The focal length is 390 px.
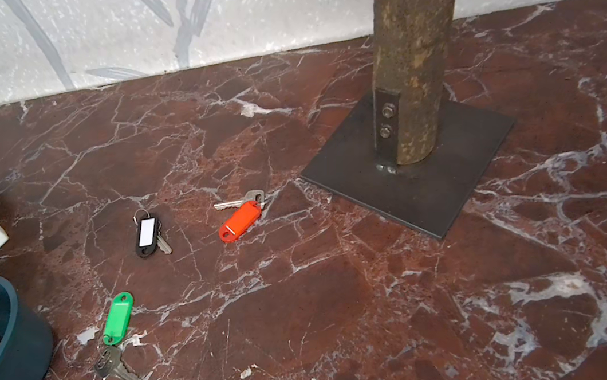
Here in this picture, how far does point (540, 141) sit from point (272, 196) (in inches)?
9.57

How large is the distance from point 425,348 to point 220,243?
19.5 centimetres

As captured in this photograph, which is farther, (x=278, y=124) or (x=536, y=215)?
(x=278, y=124)

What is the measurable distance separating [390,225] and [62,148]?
1.417 feet

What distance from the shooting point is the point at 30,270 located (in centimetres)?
37.1

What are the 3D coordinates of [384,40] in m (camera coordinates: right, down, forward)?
(0.055, -0.096, 0.303)

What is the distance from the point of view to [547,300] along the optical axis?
0.292 meters

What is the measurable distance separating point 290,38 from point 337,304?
367 mm

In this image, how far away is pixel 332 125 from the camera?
439mm

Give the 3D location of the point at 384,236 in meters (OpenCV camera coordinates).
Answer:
(0.067, 0.039, 0.342)

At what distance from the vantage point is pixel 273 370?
279 mm

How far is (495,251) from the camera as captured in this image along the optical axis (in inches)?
12.63

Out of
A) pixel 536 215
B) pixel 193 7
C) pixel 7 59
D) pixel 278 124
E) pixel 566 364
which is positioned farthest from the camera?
pixel 7 59

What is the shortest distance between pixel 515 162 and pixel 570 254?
0.296 feet

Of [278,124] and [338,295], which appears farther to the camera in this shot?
[278,124]

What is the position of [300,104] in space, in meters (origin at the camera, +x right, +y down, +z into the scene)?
(-0.007, -0.090, 0.469)

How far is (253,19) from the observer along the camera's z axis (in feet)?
1.791

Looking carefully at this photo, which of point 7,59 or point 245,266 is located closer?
point 245,266

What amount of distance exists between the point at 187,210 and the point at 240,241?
0.245ft

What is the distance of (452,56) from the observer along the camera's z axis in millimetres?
475

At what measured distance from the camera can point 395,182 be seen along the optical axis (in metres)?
0.372

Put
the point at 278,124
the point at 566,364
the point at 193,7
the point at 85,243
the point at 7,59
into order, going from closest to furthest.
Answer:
the point at 566,364, the point at 85,243, the point at 278,124, the point at 193,7, the point at 7,59

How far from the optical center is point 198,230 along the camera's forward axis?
37.4 centimetres
